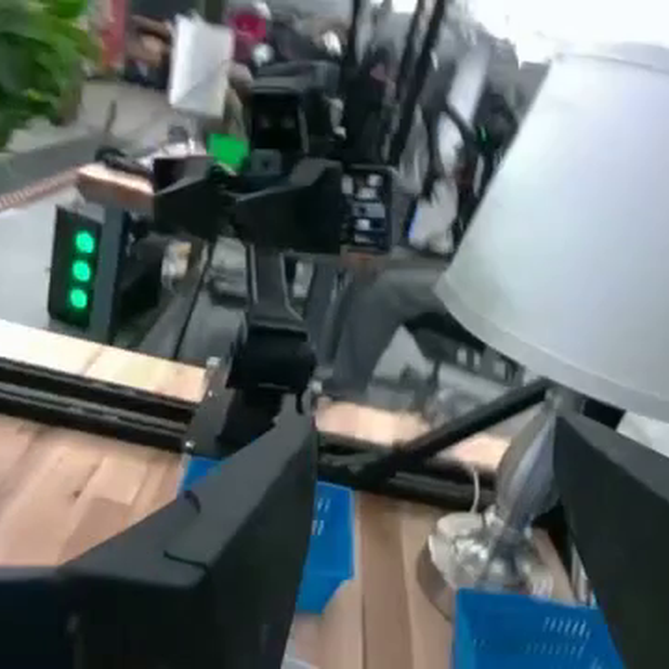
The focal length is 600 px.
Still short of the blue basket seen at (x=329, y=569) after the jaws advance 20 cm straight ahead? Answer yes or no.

yes

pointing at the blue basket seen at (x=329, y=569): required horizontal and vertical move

6.0 cm left and 29.3 cm down

